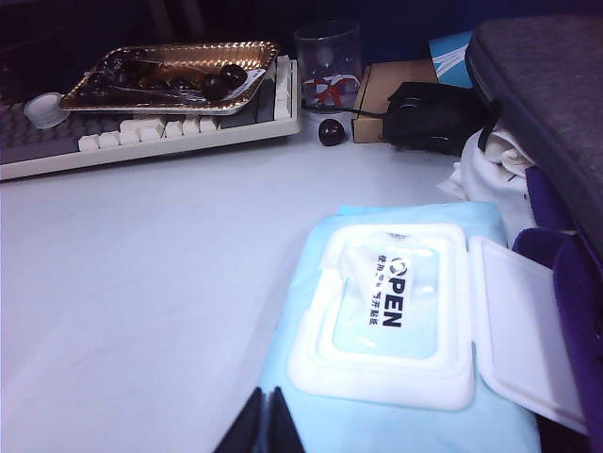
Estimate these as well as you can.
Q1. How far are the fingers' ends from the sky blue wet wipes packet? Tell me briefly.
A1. 10.8 centimeters.

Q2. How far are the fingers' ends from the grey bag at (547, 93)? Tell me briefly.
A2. 25.7 centimeters.

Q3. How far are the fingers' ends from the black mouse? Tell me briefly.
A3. 35.2 centimeters.

